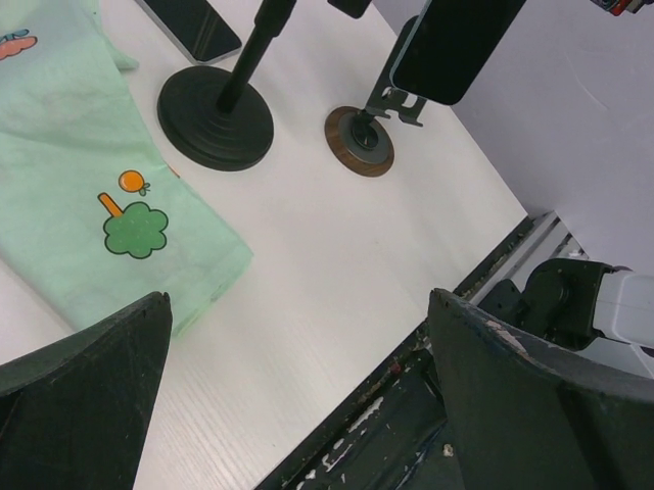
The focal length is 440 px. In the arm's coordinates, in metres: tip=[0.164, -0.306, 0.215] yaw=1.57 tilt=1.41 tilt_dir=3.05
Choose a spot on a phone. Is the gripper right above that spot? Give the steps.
Phone: at (205, 40)
Where the gripper would land: (162, 398)
Error right in the picture ≈ -0.013 m, ignoring height (the point only appears right of the landing spot because of the viewpoint)
Error up in the picture ≈ 0.350 m
Picture right, in the arm's axes = (cos(yaw), sin(yaw)) = (cos(1.57), sin(1.57)) = (0.001, 1.000)
Picture up, in the arm's axes = (-sin(yaw), cos(yaw)) = (-1.000, 0.001)
Move = error right × picture right + error up × picture up = -0.013 × (0.001, 1.000) + 0.350 × (-1.000, 0.001) = (-0.350, -0.013) m
New position = tip + move = (0.164, -0.306) + (-0.350, -0.013) = (-0.186, -0.319) m
Distance to move = √((-0.350)² + (-0.013)²) = 0.350 m
Lined up (within 0.02 m)? 0.350 ≥ 0.02, so no
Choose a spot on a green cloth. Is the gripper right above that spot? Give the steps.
Green cloth: at (100, 227)
Where the gripper would land: (162, 398)
Error right in the picture ≈ -0.065 m
Error up in the picture ≈ 0.114 m
Picture right, in the arm's axes = (cos(yaw), sin(yaw)) = (cos(1.57), sin(1.57)) = (0.001, 1.000)
Picture up, in the arm's axes = (-sin(yaw), cos(yaw)) = (-1.000, 0.001)
Move = error right × picture right + error up × picture up = -0.065 × (0.001, 1.000) + 0.114 × (-1.000, 0.001) = (-0.114, -0.065) m
New position = tip + move = (0.164, -0.306) + (-0.114, -0.065) = (0.050, -0.371) m
Distance to move = √((-0.114)² + (-0.065)²) = 0.131 m
Lined up (within 0.02 m)? 0.131 ≥ 0.02, so no
